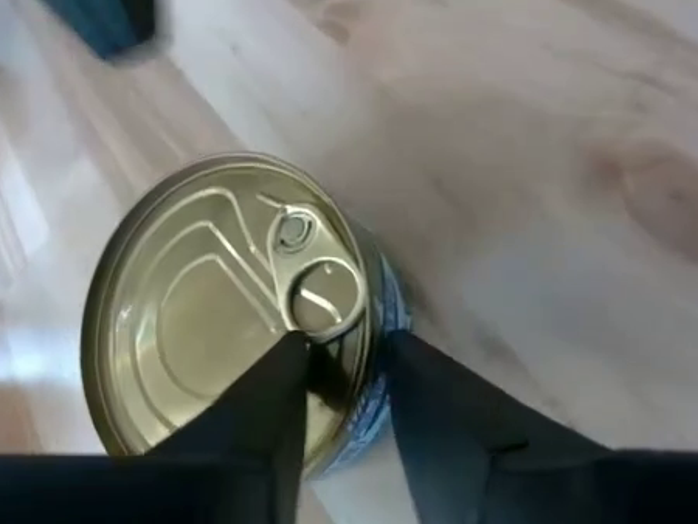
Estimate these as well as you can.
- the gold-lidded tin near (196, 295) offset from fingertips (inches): 1.5 to the left, 0.3 up, 0.7 forward
